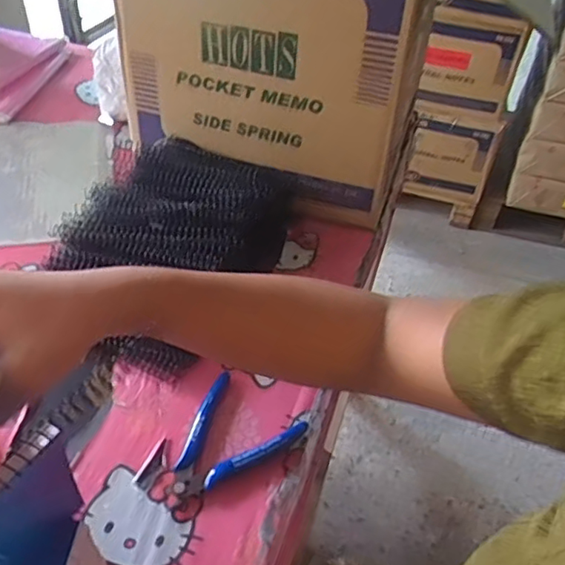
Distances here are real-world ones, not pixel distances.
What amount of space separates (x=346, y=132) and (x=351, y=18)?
4.29 inches

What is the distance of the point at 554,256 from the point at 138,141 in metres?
1.73

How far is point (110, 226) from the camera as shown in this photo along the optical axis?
22.16 inches

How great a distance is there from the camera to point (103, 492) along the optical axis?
436 mm

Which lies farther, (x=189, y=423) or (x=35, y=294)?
(x=189, y=423)

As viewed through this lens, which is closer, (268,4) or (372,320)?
(372,320)

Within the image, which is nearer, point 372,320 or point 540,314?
point 540,314

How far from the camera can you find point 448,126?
6.131ft

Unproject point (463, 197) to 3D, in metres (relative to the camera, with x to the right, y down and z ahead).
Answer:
(0.623, -0.292, 2.032)

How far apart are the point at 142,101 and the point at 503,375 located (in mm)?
518

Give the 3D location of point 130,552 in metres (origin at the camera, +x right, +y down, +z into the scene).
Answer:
(-0.104, 0.185, 0.406)

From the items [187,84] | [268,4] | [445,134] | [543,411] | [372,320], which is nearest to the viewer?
[543,411]

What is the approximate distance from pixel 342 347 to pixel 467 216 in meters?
1.78

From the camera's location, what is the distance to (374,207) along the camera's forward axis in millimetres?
651

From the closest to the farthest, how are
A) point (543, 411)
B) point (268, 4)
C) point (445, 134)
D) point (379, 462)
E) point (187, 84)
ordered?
point (543, 411) → point (268, 4) → point (187, 84) → point (379, 462) → point (445, 134)

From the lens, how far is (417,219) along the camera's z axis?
2.15 metres

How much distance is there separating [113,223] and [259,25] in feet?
0.77

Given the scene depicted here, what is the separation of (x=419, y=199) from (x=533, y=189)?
377 mm

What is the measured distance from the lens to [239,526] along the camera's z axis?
1.390ft

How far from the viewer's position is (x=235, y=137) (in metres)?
0.65

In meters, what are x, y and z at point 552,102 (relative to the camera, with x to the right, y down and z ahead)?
(0.771, -0.515, 1.693)

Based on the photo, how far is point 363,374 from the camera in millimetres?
408

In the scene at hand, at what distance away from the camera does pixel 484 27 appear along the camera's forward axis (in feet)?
5.41
